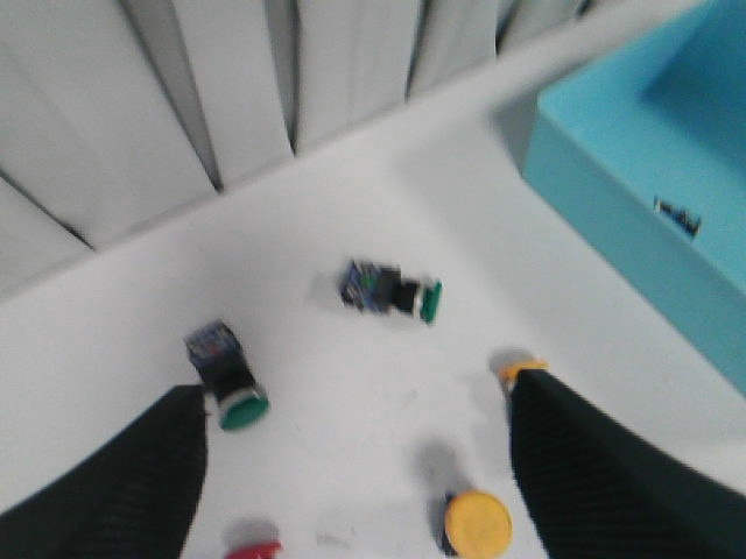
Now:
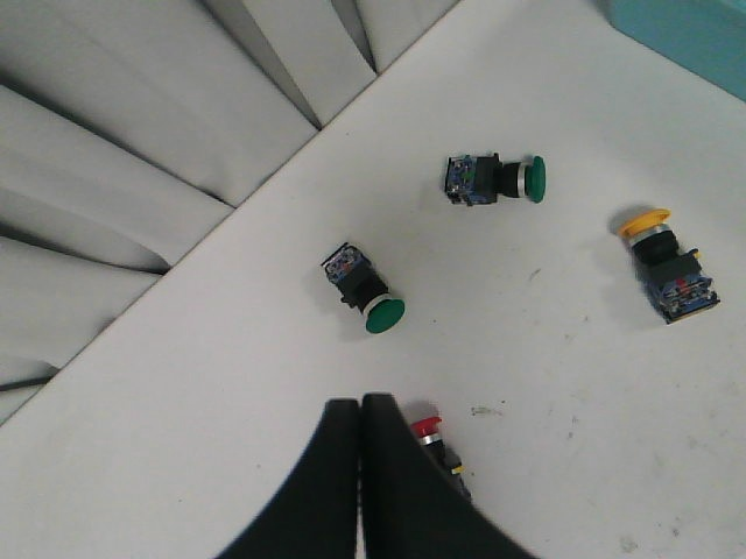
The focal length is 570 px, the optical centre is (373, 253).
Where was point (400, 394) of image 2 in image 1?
[241, 508]
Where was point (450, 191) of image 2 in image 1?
[347, 294]
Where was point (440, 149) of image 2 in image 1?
[341, 246]
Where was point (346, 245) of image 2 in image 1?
[219, 324]
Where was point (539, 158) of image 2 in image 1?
[439, 285]
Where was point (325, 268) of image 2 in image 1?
[189, 345]
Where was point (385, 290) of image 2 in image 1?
[250, 383]
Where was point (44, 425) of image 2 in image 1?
out of view
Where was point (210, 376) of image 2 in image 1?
[9, 448]
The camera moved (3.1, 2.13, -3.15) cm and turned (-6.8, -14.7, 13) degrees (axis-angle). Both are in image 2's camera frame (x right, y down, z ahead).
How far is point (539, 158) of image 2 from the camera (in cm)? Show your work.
In image 1: (439, 285)
Lens distortion: small
With the camera's turn undone = (439, 285) rotated by (6.8, 14.7, -13) degrees = (593, 183)
Parallax in x = 593 − 539 = 54 px
Pixels from centre = 593 − 373 = 220 px
Depth = (focal length × move right − pixels from centre × move ahead) / parallax = (570 × 3.1 − 220 × (-3.15)) / 54 = (1767 − (-693)) / 54 = 2460 / 54 = 45.6 cm
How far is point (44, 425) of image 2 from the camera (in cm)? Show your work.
In image 1: out of view, so can't triangulate
Depth by eye ≈ 57.8 cm
